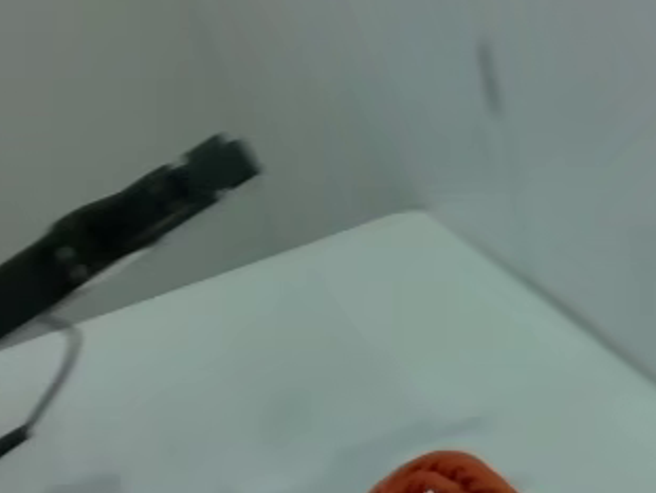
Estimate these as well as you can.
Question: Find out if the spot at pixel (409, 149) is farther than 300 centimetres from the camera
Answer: Nope.

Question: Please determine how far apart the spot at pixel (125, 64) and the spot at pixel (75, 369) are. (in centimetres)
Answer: 52.2 centimetres.

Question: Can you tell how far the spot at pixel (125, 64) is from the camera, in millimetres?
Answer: 1382 millimetres.

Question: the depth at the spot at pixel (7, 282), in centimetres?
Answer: 63.8 centimetres.

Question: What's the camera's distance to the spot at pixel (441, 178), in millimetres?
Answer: 960 millimetres.

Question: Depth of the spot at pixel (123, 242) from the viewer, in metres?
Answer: 0.646 metres.

